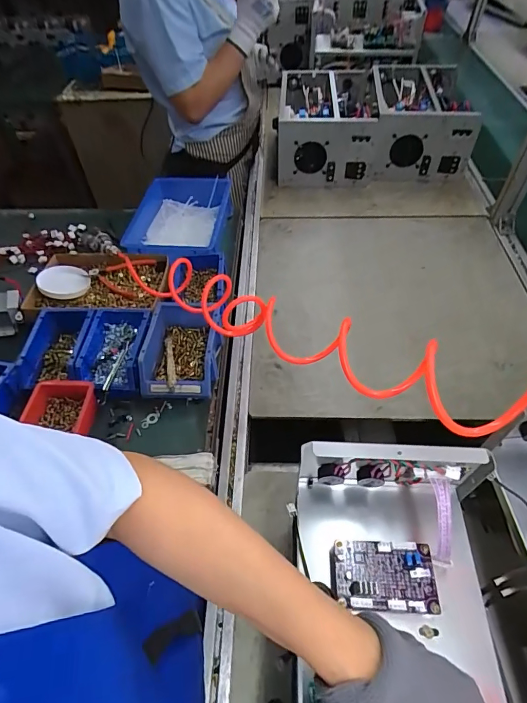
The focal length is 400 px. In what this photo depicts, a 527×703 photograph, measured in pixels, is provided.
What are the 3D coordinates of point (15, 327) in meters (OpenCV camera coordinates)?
(-0.503, -0.048, 0.817)

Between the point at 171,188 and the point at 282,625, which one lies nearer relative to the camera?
the point at 282,625

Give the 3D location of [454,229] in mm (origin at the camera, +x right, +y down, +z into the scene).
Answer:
(480, -306, 1015)

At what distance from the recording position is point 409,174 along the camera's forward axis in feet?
3.739

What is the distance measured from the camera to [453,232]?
1.006 m

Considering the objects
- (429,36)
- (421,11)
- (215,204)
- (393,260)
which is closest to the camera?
(393,260)

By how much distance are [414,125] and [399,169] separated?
0.118 m

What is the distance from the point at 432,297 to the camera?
879 millimetres

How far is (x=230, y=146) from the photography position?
112.8cm

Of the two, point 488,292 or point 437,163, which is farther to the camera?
point 437,163

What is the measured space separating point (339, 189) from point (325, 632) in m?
1.132

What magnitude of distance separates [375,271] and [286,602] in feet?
2.576

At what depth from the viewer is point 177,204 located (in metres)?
1.075

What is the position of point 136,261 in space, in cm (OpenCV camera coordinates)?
(-27.3, -19.4, 86.7)

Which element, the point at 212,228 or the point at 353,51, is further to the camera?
the point at 353,51

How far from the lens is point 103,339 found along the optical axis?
770mm

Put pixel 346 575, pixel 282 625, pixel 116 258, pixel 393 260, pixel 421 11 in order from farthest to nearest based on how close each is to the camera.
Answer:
pixel 421 11
pixel 393 260
pixel 116 258
pixel 346 575
pixel 282 625

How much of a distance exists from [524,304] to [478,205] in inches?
13.98

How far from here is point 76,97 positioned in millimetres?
1668

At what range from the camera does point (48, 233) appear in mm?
1018

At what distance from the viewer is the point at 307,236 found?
1.021 m

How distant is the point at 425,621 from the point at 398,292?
65.0cm

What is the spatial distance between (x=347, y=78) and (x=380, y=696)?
1485mm
